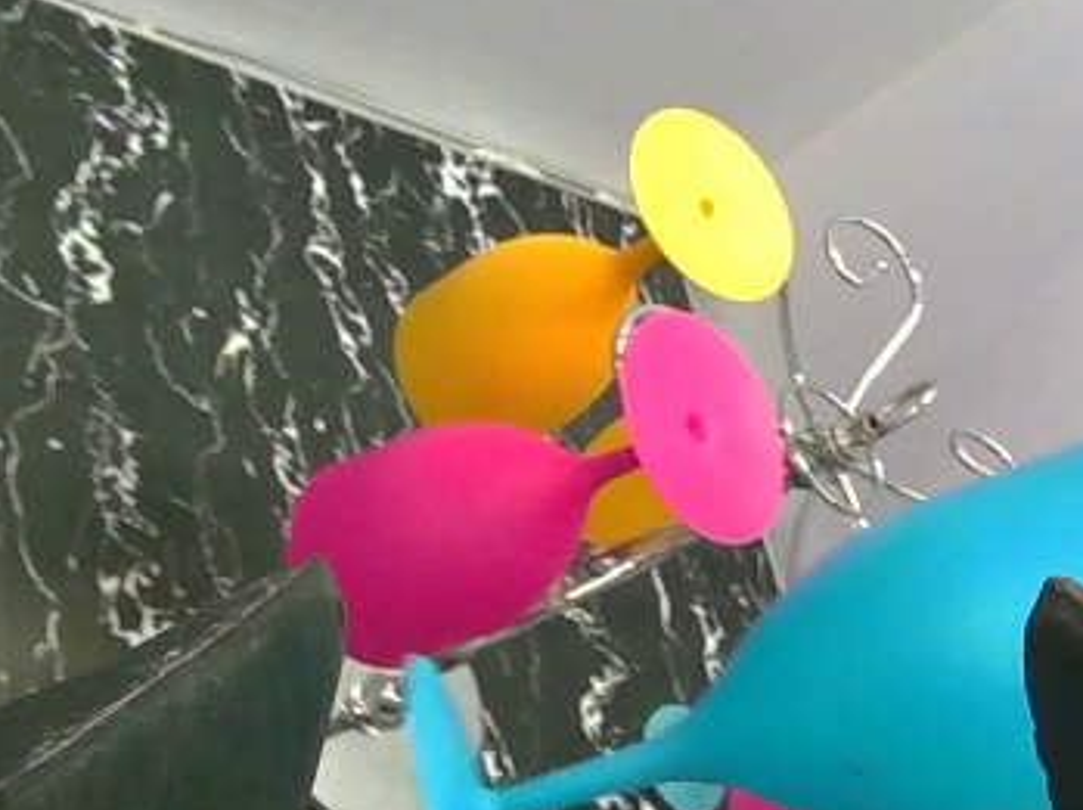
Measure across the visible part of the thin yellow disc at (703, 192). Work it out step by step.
Actual size ≈ 7.5 cm
Edge pixels: (652, 114), (771, 293)
Size in pixels = √((771 − 652)² + (293 − 114)²) = 215 px
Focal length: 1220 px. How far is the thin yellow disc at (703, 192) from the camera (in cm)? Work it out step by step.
Depth = focal length × actual size / size in pixels = 1220 × 7.5 / 215 = 42.6 cm
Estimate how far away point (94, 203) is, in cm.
65.4
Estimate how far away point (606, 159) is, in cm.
102.5
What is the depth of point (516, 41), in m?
0.880
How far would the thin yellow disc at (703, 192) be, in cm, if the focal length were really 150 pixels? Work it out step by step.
Depth = focal length × actual size / size in pixels = 150 × 7.5 / 215 = 5.2 cm
